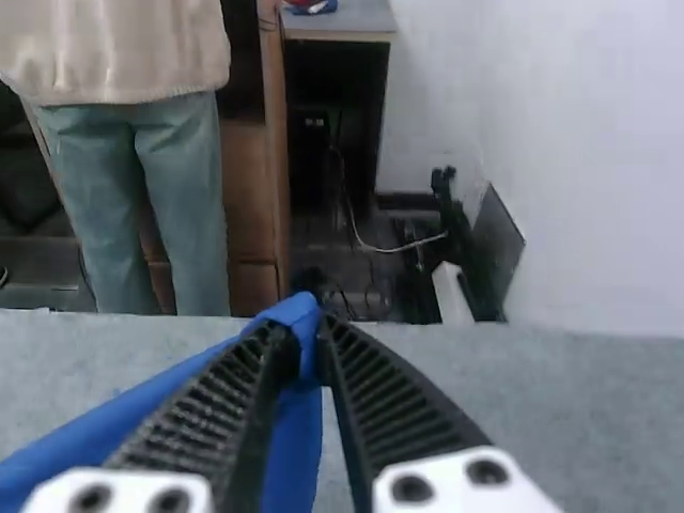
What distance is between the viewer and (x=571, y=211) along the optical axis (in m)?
0.924

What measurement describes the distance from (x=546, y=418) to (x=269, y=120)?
2.771 ft

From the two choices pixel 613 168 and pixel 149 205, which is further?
pixel 149 205

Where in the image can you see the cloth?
(290,426)

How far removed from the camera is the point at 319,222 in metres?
1.815

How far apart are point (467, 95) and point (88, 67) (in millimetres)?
1045

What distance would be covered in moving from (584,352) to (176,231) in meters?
0.796

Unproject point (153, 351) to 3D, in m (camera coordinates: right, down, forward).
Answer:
(-0.172, 0.094, 0.458)

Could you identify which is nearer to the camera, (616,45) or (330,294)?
(616,45)

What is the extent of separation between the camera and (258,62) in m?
1.044

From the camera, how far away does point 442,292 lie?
1411 millimetres

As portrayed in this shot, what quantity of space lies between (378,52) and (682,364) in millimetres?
1294

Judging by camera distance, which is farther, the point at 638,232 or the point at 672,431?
the point at 638,232

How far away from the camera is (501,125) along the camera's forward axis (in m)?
1.201

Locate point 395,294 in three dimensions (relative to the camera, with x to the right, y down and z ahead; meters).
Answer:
(0.193, 0.139, 1.556)

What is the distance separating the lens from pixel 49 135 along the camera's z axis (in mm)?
863

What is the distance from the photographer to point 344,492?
0.368 meters

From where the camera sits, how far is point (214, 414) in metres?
0.092
